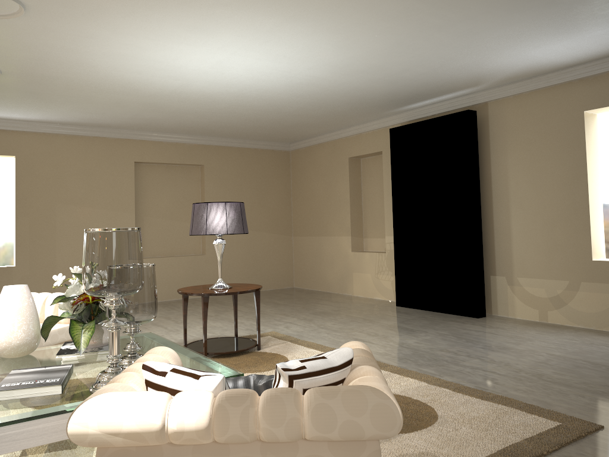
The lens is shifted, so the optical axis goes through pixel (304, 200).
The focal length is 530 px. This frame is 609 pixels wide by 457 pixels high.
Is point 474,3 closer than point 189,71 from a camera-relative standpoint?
Yes

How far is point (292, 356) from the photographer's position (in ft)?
12.9

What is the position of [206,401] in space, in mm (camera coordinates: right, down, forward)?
(-252, 516, 1347)

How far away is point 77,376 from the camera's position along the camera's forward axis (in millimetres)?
5333

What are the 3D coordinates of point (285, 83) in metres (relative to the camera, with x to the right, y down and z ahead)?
(-0.18, -1.13, 5.07)

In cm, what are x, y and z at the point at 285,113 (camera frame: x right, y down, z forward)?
(-24, -105, 644)

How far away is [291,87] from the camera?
5251 millimetres

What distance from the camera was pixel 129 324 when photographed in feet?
8.01

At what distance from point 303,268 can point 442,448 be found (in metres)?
6.15

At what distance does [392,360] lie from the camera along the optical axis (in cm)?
379

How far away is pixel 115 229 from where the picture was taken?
7.22 feet

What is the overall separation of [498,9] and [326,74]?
1734 mm

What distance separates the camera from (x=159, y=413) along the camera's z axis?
4.37ft

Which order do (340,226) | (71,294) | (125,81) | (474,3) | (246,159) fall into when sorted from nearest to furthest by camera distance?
(71,294), (474,3), (125,81), (340,226), (246,159)

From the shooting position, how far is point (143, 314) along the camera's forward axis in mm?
2454

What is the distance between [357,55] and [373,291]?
3661 mm

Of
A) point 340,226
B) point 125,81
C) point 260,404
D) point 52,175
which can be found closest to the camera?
point 260,404

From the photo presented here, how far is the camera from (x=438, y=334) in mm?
4647

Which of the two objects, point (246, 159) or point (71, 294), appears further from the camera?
point (246, 159)

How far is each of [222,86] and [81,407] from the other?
4.14 metres

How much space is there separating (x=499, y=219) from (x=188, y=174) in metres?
4.47

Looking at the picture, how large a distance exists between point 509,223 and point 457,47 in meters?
2.05
